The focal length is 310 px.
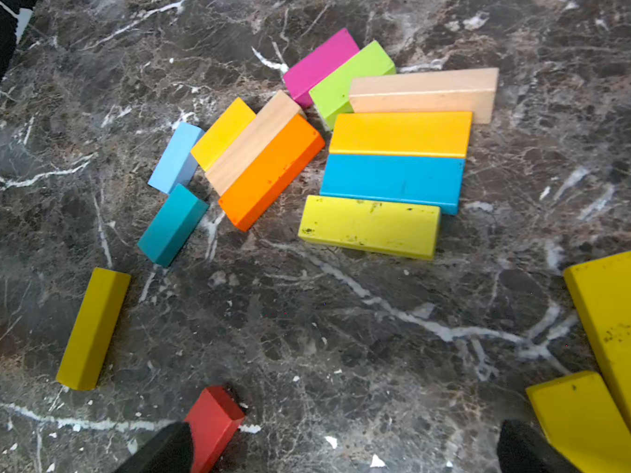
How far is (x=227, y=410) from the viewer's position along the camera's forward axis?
0.201 m

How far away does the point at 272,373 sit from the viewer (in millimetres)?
209

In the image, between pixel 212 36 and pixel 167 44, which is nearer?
pixel 212 36

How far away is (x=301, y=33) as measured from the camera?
0.292 metres

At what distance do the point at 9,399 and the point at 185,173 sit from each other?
25.6 centimetres

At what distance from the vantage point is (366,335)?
0.625 feet

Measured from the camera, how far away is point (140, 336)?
26.4 cm

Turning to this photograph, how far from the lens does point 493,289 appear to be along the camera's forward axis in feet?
0.554

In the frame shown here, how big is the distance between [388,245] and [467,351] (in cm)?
7.1

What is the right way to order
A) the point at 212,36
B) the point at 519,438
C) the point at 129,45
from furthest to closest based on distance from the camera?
the point at 129,45, the point at 212,36, the point at 519,438

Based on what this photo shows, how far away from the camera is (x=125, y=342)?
0.268 m

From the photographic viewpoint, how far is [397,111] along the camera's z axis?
8.25 inches

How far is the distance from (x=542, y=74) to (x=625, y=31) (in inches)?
1.91

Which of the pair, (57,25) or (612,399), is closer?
(612,399)

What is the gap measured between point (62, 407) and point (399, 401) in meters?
0.285

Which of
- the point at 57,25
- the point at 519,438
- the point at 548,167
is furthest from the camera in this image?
the point at 57,25

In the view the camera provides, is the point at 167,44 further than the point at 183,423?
Yes

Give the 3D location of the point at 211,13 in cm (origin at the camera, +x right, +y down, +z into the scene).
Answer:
(-10.7, -21.8, 35.5)

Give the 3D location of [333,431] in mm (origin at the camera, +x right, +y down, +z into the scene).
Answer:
(11, 109, 181)

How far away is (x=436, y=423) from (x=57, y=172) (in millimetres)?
449

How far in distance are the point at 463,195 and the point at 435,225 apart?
0.031 metres

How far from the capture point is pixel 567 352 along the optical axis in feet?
0.481

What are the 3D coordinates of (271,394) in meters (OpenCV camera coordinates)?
(-0.028, 0.098, 0.204)
